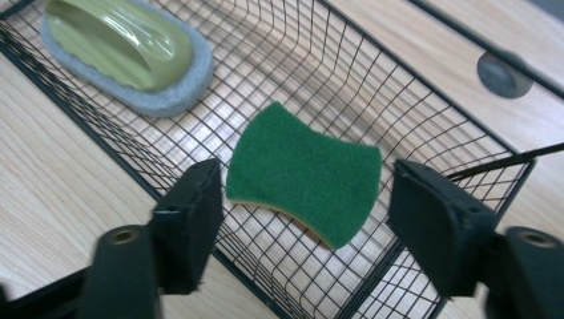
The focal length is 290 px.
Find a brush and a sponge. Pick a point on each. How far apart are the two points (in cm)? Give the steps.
Brush: at (125, 53), depth ≈ 20.4 cm
Sponge: at (303, 172), depth ≈ 19.7 cm
Gap in the image plane ≈ 15.1 cm
Depth gap = 20.4 − 19.7 = 0.7 cm
Total distance = √(gap in the image plane² + depth gap²) = √(15.1² + 0.7²) = 15.1 cm
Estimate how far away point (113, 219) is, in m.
0.208
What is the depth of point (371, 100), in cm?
23.6
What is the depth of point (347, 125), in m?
0.234
